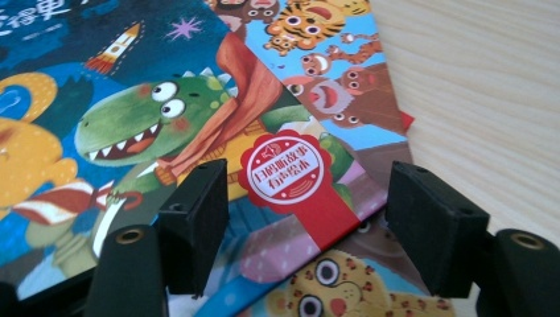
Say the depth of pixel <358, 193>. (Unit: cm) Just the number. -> 10
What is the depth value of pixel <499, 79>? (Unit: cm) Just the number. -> 17
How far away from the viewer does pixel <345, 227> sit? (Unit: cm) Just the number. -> 11
